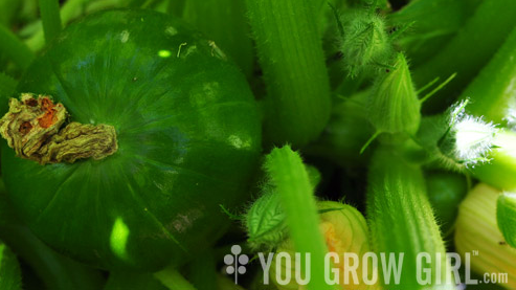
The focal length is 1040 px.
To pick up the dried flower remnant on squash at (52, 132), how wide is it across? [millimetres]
23 millimetres
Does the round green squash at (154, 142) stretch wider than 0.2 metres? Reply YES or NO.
NO
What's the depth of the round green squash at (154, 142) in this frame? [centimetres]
39.7 centimetres
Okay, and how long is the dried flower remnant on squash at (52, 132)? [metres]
0.045 metres
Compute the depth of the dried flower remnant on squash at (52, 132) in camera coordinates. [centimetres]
38.7 centimetres
